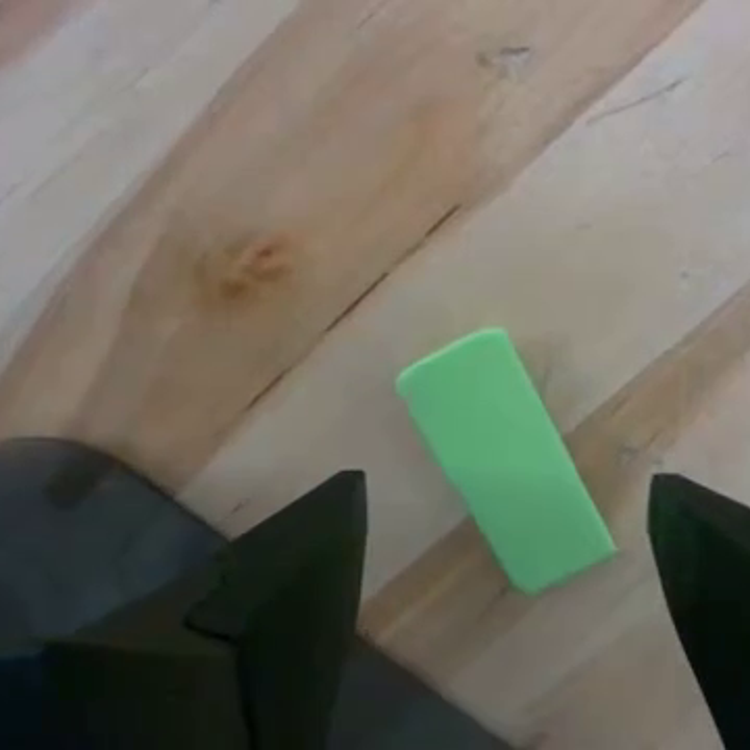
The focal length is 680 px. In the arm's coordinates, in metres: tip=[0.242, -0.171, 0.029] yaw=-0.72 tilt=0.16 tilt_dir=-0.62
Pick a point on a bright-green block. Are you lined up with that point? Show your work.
Bright-green block: pixel (503, 459)
Spot straight below the gripper: (483, 443)
Offset right in the image ~ 0.003 m
Offset up in the image ~ -0.004 m
Image right, in the arm's axes = (cos(yaw), sin(yaw)) = (cos(-0.72), sin(-0.72)) = (0.752, -0.659)
Image up, in the arm's axes = (-sin(yaw), cos(yaw)) = (0.659, 0.752)
Move = offset right * image right + offset up * image up = 0.003 * (0.752, -0.659) + (-0.004) * (0.659, 0.752) = (0.000, -0.005) m
New position = tip + move = (0.242, -0.171) + (0.000, -0.005) = (0.242, -0.176) m
Distance to move = sqrt(0.000**2 + (-0.005)**2) = 0.005 m
Lined up (within 0.02 m)? 0.005 < 0.02, so yes
